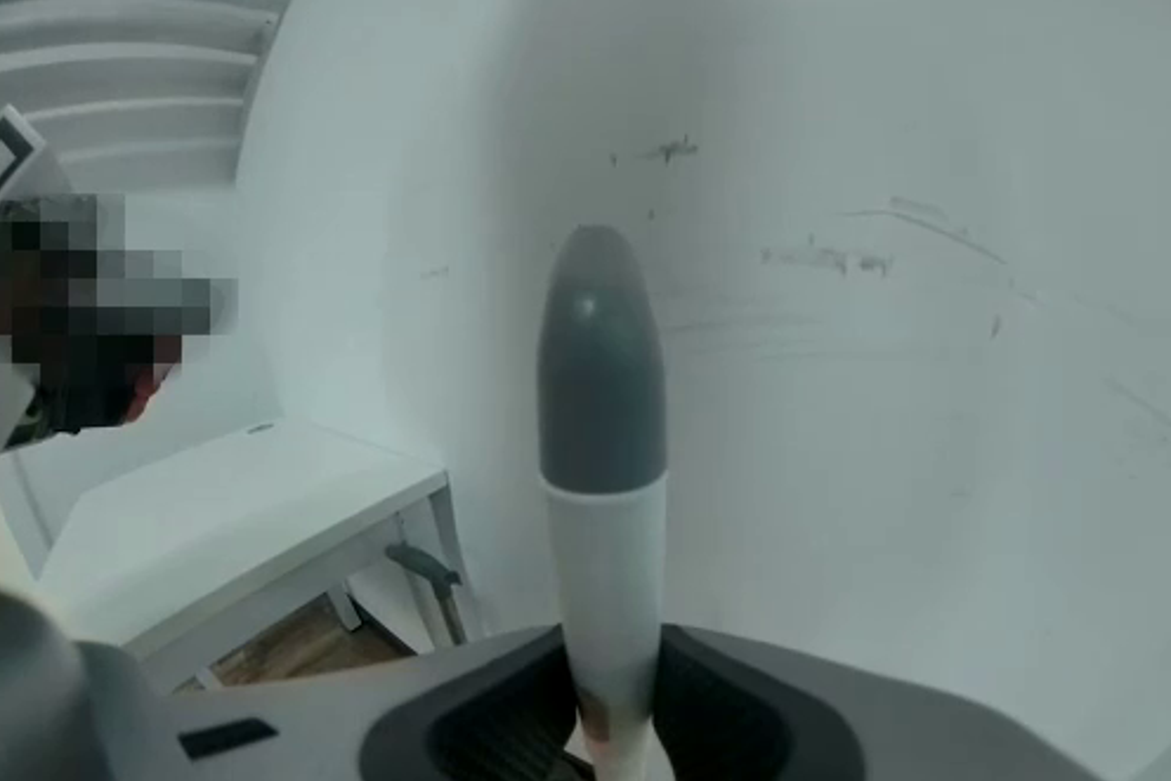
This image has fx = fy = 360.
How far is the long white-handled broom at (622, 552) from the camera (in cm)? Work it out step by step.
Real span ~ 2.5 cm
Opposite edges: (553, 554), (664, 551)
Span in pixels = sqrt((664 - 553)**2 + (554 - 551)**2) = 111 px
Depth = focal length * real span / span in pixels = 360 * 2.5 / 111 = 8.1 cm
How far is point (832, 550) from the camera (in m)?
0.256
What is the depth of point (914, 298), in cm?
17.9
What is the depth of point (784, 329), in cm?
22.6
